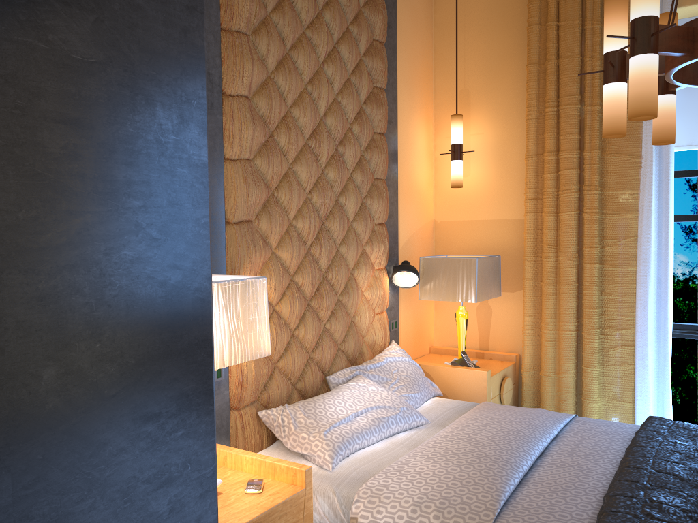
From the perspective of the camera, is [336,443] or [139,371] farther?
[336,443]

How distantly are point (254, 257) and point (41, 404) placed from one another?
2071 millimetres

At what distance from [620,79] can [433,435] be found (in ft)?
6.23

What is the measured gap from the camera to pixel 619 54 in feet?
7.50

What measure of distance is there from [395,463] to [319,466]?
34 centimetres

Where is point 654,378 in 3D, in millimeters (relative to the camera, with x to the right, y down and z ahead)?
(1992, 685, 3946)

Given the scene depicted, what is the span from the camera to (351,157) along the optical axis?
3603 millimetres

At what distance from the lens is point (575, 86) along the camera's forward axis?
4.00m

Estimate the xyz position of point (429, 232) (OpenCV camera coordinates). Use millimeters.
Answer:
(638, -329, 4774)

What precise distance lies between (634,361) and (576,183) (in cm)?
124

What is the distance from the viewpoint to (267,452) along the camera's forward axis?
294 cm

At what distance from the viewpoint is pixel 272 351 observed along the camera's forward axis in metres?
3.05

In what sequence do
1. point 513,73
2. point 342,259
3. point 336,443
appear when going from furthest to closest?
point 513,73, point 342,259, point 336,443

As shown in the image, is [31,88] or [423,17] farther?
[423,17]

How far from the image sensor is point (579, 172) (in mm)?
4050

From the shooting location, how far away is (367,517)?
2346 mm

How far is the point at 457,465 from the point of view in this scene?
8.44 ft

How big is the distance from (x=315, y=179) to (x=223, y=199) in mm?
699

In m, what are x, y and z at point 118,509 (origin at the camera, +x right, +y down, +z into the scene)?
(-0.36, 0.36, 0.93)

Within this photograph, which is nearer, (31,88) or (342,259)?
(31,88)

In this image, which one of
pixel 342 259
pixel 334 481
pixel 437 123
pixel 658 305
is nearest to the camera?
pixel 334 481

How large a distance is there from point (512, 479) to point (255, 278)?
1.33 meters

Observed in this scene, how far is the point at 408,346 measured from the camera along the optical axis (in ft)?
14.8
